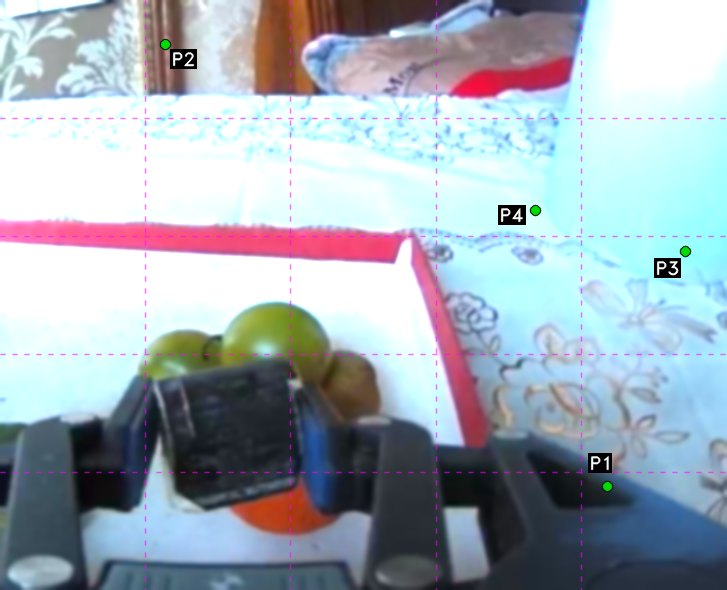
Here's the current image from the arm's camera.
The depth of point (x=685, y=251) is 33.4 cm.
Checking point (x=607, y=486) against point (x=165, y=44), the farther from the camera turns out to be point (x=165, y=44).
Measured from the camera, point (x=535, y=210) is 40.0 cm away.
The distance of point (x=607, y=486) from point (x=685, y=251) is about 30.4 cm.
